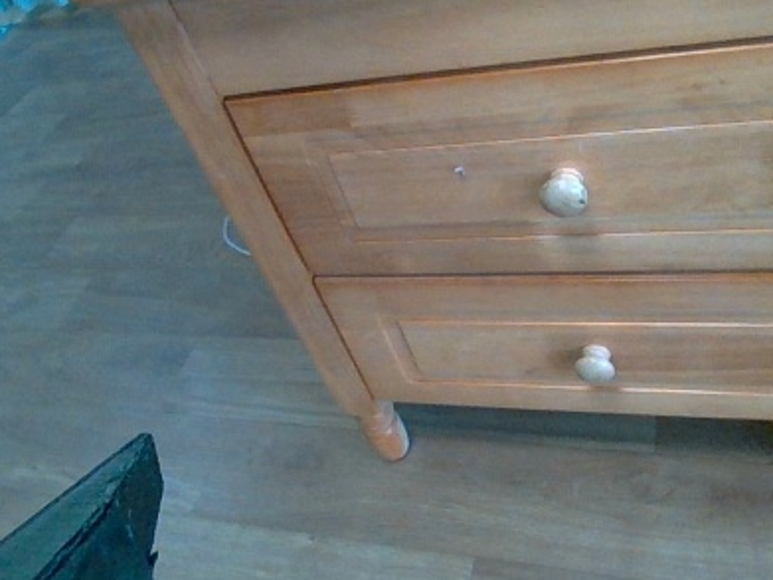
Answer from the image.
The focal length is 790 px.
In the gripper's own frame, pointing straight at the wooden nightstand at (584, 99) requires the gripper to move down.
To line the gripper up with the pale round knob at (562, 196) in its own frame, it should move 7.5 cm right and 10.2 cm down.
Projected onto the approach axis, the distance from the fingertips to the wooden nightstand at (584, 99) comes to 30.5 cm.
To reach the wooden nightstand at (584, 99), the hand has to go right.
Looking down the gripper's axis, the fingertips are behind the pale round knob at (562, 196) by 30.5 cm.
